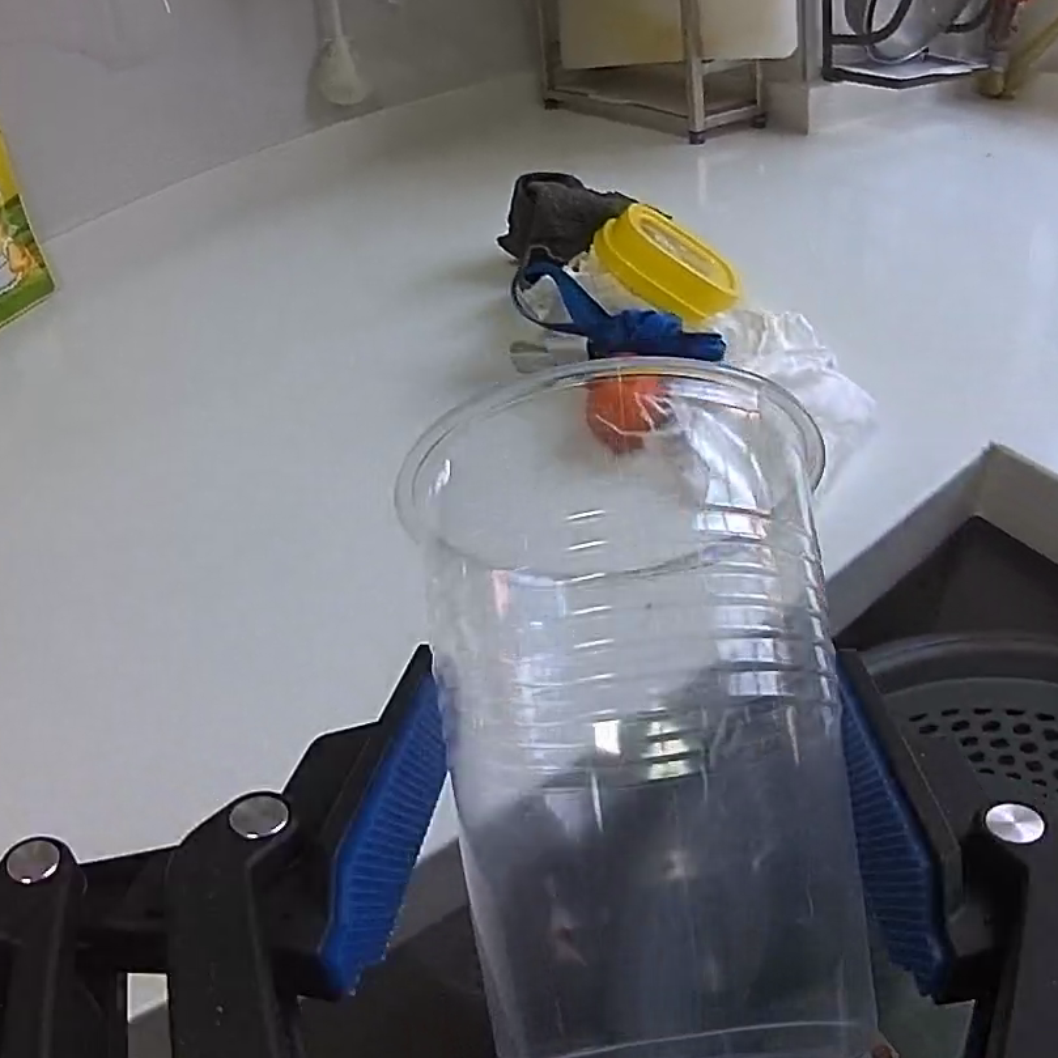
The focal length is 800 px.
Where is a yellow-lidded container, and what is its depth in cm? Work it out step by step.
Location: (654, 256)
Opposite edges: (608, 222), (725, 310)
Size in pixels = sqrt((725 - 608)^2 + (310 - 222)^2) = 146 px
True size: about 6.2 cm
Distance from the camera = focal length * true size / size in pixels = 800 * 6.2 / 146 = 34.0 cm
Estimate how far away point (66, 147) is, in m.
0.479
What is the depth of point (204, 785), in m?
0.189
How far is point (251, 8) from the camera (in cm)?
52.6
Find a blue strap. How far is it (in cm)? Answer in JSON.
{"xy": [611, 334], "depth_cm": 31.4}
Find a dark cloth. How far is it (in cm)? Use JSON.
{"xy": [553, 215], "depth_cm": 39.5}
